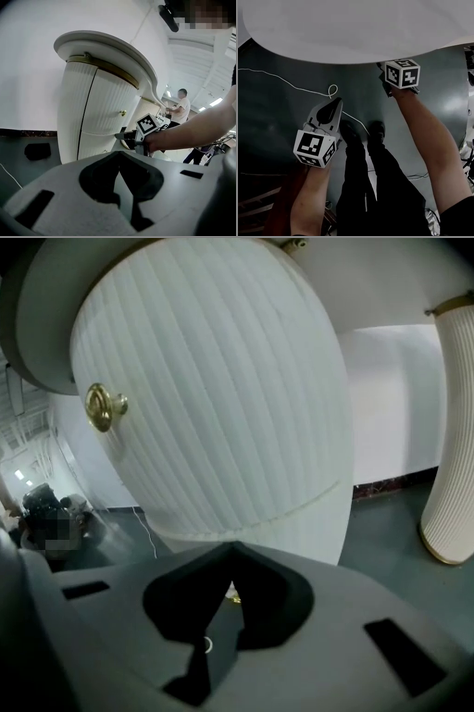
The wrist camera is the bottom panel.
The drawer at <209, 397> sits 6.4cm from the camera.
In the real scene, the drawer at <209, 397> and the point at <205, 453> are separated by 3.1cm, point to point.
The camera sees the point at <240, 443> at a depth of 7.6cm.
In camera coordinates, the point at <248, 414> has a depth of 7.0cm.
